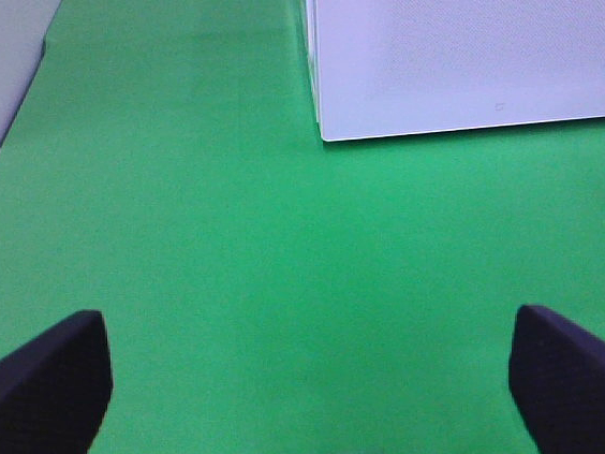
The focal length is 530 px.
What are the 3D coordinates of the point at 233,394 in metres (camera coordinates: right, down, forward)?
(-0.050, 0.121, 0.392)

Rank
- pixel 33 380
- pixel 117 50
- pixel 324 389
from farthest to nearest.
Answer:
pixel 117 50 > pixel 324 389 > pixel 33 380

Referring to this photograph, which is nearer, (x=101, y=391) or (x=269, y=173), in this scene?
(x=101, y=391)

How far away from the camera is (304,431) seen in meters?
0.37

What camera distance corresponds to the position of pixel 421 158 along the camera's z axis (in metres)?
0.54

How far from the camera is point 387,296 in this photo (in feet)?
1.43

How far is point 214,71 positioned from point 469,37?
0.33 m

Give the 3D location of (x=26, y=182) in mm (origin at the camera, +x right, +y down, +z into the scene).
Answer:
(-284, -46, 553)

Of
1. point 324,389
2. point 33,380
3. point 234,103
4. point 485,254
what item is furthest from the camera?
point 234,103

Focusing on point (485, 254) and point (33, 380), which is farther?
point (485, 254)

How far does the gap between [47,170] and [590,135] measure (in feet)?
1.87

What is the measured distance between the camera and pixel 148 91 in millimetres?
647

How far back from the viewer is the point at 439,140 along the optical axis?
558mm

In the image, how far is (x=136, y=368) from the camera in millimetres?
410

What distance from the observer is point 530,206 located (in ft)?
1.61

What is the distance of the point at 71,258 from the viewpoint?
0.48m

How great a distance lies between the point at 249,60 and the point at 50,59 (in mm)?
266

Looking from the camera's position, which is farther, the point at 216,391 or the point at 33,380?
the point at 216,391

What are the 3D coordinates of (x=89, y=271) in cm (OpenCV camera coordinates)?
(-18.7, 3.8, 47.4)

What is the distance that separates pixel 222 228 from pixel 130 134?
186 mm

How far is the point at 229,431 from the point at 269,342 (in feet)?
0.23

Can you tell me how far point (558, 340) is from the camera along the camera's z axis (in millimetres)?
101

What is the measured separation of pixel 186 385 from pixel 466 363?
0.21m
